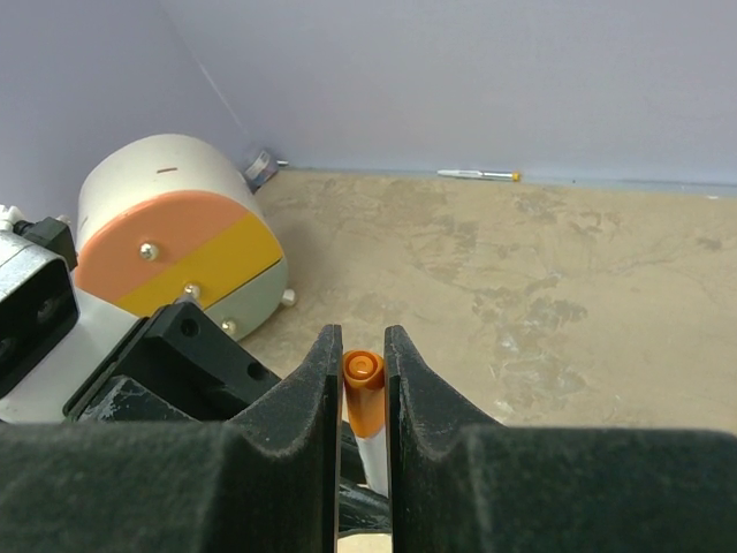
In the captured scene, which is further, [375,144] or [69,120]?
[375,144]

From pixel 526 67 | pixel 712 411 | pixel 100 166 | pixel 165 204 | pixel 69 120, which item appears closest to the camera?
pixel 712 411

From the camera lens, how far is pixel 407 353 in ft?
0.39

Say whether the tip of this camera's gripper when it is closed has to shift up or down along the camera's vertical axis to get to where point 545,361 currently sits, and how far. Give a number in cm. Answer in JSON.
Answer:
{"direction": "down", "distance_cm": 7.1}

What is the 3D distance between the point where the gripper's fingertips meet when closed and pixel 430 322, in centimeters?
46.3

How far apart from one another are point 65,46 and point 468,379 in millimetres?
671

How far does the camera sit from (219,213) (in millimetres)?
560

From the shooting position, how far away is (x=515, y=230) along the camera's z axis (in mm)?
640

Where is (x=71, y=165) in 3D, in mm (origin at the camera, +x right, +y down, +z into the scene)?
(-412, -155, 688)

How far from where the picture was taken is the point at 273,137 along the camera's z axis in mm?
909

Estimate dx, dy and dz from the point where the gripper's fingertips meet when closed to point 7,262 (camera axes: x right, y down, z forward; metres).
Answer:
(-0.112, -0.022, 0.005)

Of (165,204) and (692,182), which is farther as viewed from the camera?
(692,182)

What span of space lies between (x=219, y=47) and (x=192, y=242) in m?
0.39

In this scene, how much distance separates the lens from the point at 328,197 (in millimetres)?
826

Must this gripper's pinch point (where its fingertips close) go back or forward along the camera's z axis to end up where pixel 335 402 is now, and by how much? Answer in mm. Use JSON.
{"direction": "back", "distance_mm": 54}

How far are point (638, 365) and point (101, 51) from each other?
0.79 meters

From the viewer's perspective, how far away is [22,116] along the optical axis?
0.63 meters

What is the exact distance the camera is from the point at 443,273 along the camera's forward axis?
0.64m

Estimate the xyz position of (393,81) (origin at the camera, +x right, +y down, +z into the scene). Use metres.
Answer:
(0.034, -0.267, 0.682)

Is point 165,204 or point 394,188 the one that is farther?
point 394,188

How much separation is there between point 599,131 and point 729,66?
0.476ft

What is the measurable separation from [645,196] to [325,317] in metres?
0.42

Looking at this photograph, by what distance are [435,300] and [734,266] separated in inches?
12.46

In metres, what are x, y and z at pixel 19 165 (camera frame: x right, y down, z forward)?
(-0.448, -0.143, 0.633)

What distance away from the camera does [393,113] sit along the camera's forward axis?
73.0 cm

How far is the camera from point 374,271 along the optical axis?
0.69 m

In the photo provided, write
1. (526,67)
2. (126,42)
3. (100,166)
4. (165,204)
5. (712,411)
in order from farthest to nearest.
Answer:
(126,42) → (100,166) → (526,67) → (165,204) → (712,411)
